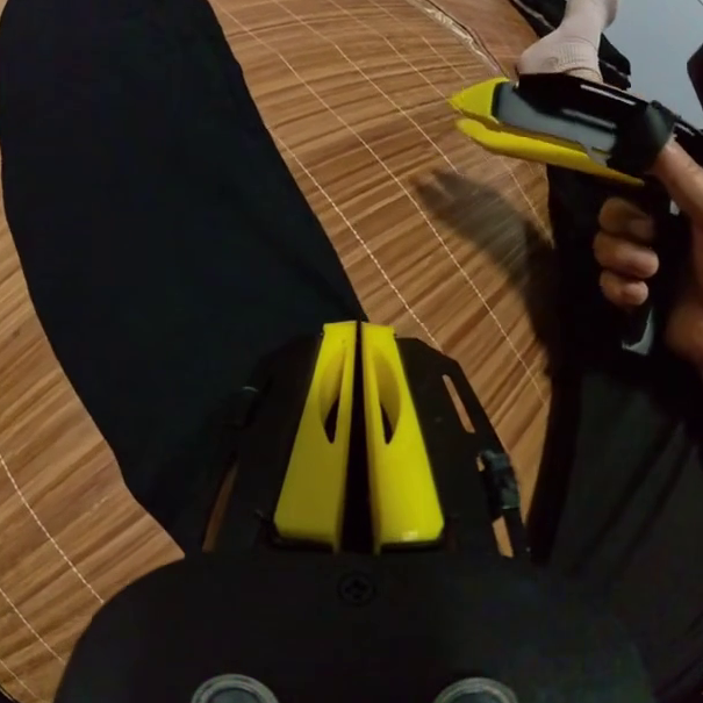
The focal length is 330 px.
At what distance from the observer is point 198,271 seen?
0.201 metres

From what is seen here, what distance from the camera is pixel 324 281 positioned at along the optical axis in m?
0.229

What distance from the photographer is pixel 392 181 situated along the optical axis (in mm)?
264

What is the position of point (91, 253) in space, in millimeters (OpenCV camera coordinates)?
(-179, -64, 177)

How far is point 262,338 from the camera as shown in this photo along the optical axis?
206mm

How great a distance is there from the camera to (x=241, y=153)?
22.4 cm

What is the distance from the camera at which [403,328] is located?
24.4 cm

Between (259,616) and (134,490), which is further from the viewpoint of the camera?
(134,490)

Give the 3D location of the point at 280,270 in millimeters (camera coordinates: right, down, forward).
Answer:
(-49, -56, 220)

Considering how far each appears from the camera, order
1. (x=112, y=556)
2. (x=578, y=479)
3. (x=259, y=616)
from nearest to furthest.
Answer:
(x=259, y=616)
(x=112, y=556)
(x=578, y=479)

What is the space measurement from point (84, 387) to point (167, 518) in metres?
0.097

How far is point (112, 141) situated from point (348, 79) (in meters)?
0.239

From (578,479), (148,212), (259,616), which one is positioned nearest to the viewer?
(259,616)

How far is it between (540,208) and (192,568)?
0.433m

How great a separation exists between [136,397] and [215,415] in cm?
5.2

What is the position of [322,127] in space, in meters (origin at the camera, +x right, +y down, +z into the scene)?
(-0.027, -0.200, 0.252)

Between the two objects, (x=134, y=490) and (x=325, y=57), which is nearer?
(x=134, y=490)

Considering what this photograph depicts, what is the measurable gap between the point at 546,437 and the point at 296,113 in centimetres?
38.1

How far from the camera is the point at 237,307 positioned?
20.5cm

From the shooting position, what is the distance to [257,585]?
0.049m

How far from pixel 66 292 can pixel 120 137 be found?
5.27 inches

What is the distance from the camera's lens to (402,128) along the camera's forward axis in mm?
280

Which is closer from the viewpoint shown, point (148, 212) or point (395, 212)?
point (148, 212)
